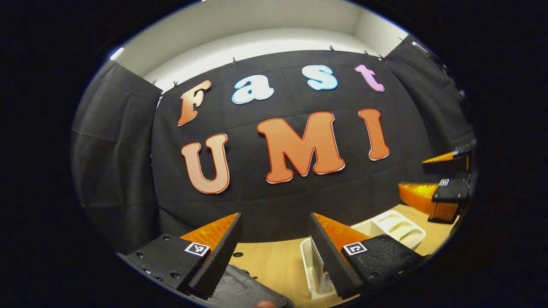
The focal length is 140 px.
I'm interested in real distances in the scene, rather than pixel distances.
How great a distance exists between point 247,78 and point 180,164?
2.154 feet

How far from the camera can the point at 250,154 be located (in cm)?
59.8

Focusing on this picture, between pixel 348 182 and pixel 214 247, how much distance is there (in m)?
0.649

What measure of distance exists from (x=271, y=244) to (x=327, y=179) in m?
0.492

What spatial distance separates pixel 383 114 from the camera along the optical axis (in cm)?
53.6

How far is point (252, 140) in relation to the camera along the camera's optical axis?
59.7 cm

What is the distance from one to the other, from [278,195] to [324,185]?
0.709 feet

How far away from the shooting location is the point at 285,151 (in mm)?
578

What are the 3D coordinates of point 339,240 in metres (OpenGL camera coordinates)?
(0.050, -0.071, -0.075)

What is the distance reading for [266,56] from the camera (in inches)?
23.93

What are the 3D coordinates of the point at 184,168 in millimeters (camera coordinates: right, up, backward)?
(-492, -73, -648)

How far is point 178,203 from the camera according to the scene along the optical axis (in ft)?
2.123

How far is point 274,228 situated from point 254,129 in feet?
1.818

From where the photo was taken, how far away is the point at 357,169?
1.858ft

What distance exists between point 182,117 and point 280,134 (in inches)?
23.81

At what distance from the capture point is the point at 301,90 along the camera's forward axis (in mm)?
588

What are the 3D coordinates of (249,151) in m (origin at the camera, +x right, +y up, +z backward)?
(-0.103, 0.026, -0.598)

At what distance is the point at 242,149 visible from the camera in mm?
600
